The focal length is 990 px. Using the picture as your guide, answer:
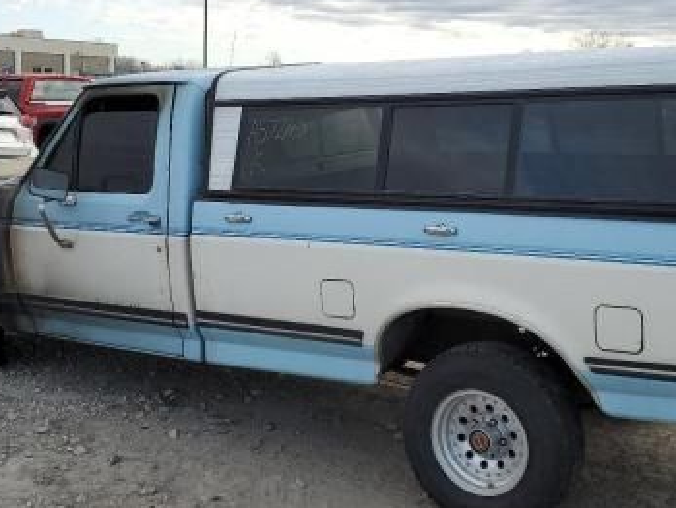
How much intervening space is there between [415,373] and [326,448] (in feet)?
2.28

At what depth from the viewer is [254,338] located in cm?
481

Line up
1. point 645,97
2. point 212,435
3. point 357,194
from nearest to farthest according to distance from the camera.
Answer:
point 645,97 < point 357,194 < point 212,435

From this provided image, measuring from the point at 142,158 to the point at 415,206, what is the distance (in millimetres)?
1658

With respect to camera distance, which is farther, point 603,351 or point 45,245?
point 45,245

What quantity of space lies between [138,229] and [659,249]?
2.67 metres

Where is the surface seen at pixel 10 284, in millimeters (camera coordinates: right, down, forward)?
(-1906, 175, 5852)

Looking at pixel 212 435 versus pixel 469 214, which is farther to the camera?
pixel 212 435

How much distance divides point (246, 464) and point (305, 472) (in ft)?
0.99

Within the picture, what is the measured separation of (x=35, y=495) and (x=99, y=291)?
120 centimetres

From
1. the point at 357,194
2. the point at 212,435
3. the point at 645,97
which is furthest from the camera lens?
the point at 212,435

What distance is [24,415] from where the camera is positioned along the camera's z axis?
18.3ft

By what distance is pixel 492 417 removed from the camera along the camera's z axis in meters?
4.14

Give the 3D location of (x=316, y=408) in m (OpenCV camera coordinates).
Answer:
(-0.12, 0.88, 5.69)

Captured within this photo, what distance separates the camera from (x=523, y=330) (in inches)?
165

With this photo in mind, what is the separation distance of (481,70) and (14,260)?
3088 mm

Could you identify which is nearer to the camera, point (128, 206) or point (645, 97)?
point (645, 97)

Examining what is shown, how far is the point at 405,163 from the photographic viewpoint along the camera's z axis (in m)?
4.29

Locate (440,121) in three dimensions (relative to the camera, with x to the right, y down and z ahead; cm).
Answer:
(44, -57, 423)

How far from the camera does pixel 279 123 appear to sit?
15.4ft

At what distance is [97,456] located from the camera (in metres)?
5.02

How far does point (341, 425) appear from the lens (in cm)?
544

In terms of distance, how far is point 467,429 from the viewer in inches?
166
